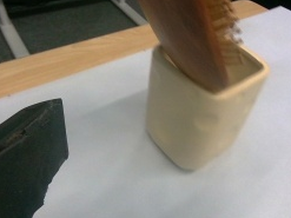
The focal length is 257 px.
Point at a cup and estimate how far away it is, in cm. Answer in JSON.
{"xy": [201, 114], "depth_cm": 20.0}
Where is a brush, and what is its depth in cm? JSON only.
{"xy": [186, 12], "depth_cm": 13.4}
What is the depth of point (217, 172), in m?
0.269
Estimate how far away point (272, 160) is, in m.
0.288
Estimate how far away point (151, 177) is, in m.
0.256
